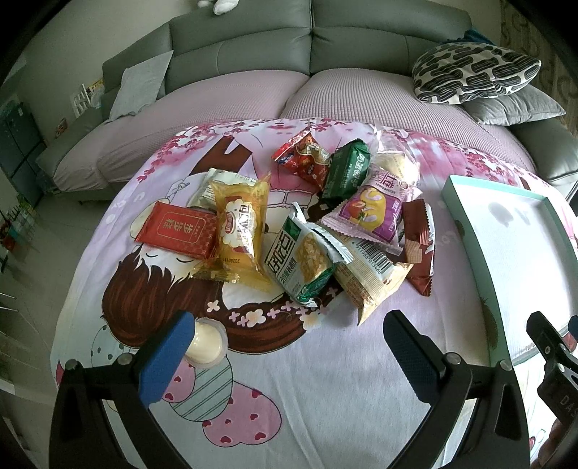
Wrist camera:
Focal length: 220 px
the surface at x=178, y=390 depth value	5.9 inches
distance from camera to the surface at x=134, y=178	12.3 inches
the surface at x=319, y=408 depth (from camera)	5.5 inches
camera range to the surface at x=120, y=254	9.1 inches
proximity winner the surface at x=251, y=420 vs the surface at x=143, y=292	The surface at x=251, y=420
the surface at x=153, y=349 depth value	2.7 inches
